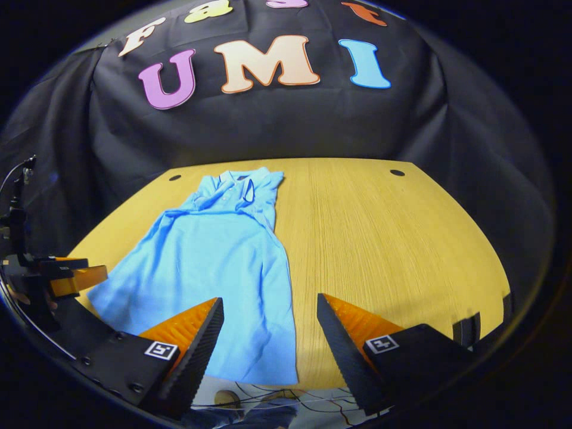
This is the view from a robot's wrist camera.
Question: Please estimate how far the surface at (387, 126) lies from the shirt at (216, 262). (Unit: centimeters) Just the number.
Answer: 76.9

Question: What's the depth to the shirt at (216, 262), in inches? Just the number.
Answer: 11.7

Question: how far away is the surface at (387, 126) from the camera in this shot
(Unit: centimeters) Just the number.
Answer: 59.5

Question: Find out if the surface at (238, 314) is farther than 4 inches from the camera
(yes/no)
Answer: yes

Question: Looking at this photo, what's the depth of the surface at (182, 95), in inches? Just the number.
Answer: 20.3

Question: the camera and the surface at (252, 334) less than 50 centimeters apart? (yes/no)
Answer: yes

